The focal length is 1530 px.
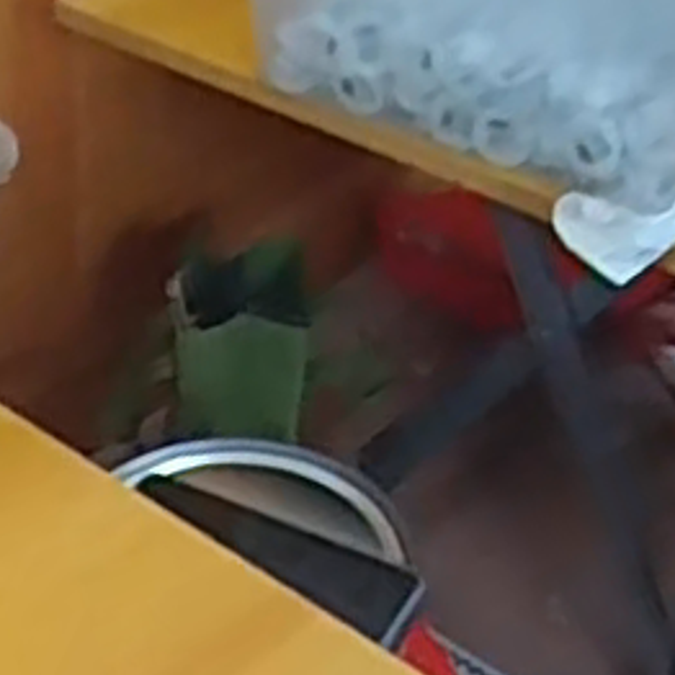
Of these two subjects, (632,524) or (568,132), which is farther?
(632,524)

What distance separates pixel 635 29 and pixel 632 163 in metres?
0.081

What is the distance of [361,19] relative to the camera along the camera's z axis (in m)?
0.807

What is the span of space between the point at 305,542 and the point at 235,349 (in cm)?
27.5

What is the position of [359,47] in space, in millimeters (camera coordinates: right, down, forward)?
(11, -152, 809)

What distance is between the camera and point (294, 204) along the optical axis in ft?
4.706

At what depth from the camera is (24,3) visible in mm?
1028

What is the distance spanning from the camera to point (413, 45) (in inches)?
30.89

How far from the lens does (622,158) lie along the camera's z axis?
75.1 centimetres

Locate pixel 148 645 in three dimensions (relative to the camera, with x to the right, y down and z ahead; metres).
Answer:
(-0.064, 0.105, 0.517)

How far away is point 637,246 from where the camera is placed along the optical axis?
0.737 metres

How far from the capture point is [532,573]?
1.303 metres

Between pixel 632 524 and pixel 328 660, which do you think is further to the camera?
pixel 632 524

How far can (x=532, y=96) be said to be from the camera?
76.0cm

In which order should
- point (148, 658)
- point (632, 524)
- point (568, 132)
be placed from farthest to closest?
1. point (632, 524)
2. point (568, 132)
3. point (148, 658)

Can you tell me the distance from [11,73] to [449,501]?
55.3 centimetres

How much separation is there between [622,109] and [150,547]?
34.4cm

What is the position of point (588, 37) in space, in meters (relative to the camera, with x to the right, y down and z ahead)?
(0.128, -0.153, 0.790)

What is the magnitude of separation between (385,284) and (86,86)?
1.556 feet

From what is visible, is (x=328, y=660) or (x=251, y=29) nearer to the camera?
(x=328, y=660)

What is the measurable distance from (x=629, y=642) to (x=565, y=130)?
1.551ft

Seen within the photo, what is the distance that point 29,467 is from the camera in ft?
1.902

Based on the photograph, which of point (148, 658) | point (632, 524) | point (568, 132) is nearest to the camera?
point (148, 658)
